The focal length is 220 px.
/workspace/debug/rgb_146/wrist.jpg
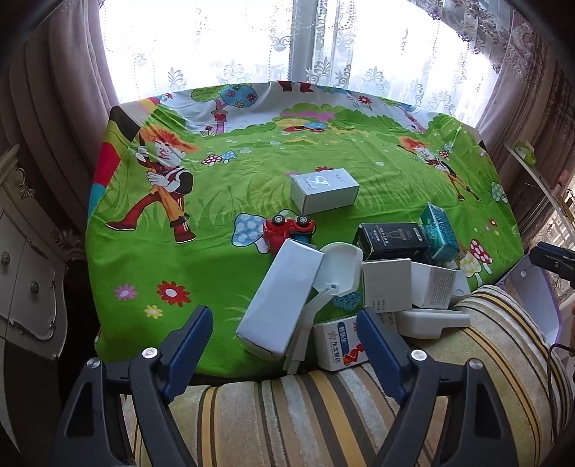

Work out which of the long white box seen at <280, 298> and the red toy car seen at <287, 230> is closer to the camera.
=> the long white box
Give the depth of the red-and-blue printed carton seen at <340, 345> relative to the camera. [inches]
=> 6.2 inches
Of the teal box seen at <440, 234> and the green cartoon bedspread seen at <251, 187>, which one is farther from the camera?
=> the green cartoon bedspread
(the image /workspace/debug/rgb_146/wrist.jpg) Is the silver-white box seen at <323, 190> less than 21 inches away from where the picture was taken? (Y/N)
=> Y
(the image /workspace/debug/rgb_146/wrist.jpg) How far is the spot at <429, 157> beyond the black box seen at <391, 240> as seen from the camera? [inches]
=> 8.7 inches
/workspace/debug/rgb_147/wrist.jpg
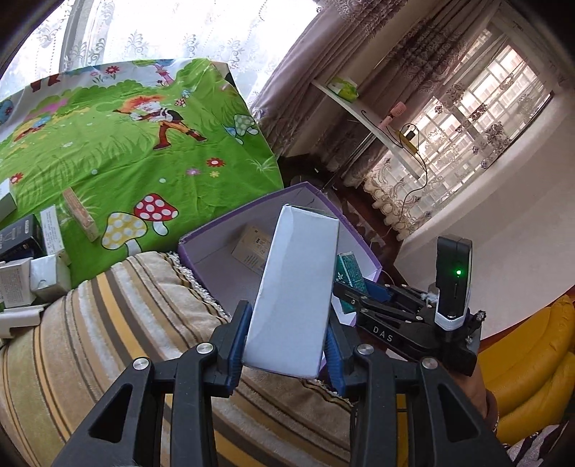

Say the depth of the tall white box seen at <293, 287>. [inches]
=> 4.0 inches
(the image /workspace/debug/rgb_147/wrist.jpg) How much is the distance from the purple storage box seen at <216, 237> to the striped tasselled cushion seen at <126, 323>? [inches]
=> 8.8 inches
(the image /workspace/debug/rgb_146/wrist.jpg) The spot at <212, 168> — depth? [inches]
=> 13.3 inches
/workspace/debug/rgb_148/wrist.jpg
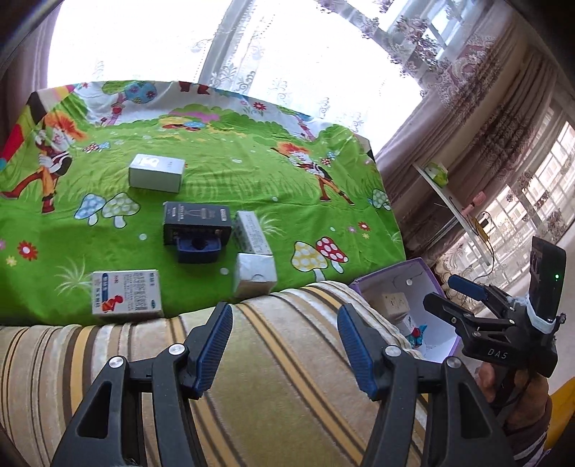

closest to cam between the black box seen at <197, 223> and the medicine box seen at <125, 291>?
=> the medicine box
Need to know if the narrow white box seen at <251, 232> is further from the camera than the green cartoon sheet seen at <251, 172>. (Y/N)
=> N
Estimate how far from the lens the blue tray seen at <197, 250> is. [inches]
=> 9.2 inches
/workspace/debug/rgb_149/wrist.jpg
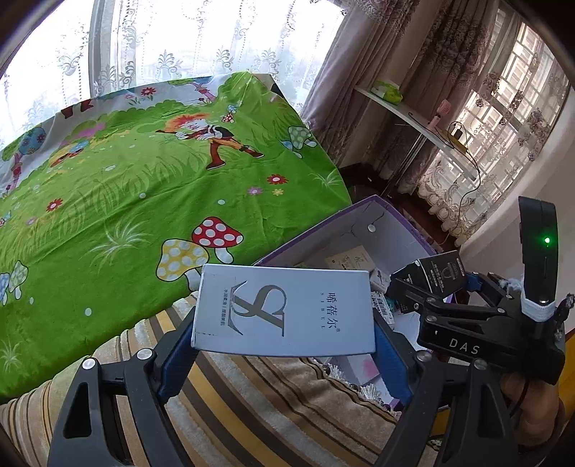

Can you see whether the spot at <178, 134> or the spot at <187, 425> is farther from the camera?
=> the spot at <178, 134>
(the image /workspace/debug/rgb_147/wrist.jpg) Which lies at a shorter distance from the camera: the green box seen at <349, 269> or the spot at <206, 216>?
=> the green box seen at <349, 269>
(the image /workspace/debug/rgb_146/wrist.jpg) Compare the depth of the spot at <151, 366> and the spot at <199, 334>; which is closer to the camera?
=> the spot at <151, 366>
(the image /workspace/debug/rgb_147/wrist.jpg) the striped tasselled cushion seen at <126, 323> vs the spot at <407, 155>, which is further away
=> the spot at <407, 155>
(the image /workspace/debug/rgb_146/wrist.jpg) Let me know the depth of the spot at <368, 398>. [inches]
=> 4.6 inches
